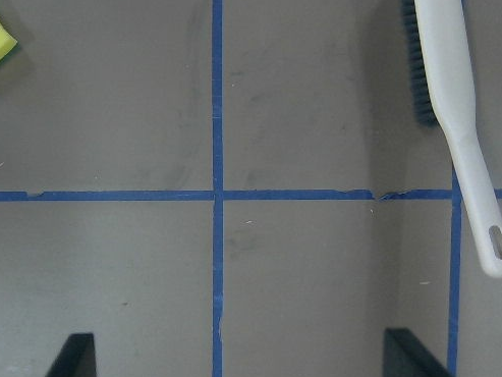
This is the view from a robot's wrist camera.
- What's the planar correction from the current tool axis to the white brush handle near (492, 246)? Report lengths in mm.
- Shift 226mm to the right and 25mm down.
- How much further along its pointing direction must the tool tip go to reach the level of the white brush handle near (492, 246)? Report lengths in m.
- Estimated 0.224m.
